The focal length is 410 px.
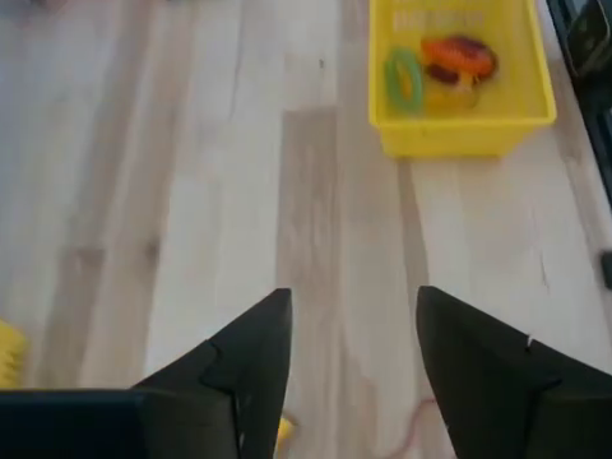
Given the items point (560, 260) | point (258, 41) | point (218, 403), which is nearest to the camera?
point (218, 403)

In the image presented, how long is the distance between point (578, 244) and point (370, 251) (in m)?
0.139

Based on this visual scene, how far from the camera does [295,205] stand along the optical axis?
1.008 ft

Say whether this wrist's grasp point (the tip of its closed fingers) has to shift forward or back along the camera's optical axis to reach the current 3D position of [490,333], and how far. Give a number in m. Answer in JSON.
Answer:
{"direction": "back", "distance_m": 0.033}

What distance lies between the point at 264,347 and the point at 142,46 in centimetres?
40.4

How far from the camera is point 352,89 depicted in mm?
343

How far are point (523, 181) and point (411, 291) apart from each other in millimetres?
116

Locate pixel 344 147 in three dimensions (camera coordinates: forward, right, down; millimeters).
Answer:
(322, 31, -64)

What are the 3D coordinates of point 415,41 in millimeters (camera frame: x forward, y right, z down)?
(344, 92, -158)

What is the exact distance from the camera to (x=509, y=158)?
298 millimetres

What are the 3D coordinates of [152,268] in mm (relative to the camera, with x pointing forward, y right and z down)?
(303, -111, 28)

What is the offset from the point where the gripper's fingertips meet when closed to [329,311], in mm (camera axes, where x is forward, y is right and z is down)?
(164, 2, 34)

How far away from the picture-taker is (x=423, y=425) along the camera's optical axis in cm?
23.9

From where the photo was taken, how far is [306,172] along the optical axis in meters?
0.317

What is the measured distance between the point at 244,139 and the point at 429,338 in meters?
0.273

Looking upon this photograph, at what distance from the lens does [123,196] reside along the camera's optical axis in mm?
331

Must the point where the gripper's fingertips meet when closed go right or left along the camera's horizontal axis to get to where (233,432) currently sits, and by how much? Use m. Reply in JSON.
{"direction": "left", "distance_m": 0.024}

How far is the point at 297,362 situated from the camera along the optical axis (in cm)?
26.3

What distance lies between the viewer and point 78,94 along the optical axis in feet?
1.252

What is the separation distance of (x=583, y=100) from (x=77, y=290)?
0.405m

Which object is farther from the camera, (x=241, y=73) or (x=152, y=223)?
(x=241, y=73)

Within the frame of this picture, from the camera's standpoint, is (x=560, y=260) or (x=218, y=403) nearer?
(x=218, y=403)

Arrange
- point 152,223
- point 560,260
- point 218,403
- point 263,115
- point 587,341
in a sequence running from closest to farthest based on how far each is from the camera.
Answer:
point 218,403 → point 587,341 → point 560,260 → point 152,223 → point 263,115

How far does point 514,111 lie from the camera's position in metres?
0.291

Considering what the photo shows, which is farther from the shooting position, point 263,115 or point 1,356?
point 263,115

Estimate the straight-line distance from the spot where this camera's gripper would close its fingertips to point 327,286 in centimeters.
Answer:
17.2

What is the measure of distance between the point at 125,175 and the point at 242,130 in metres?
0.101
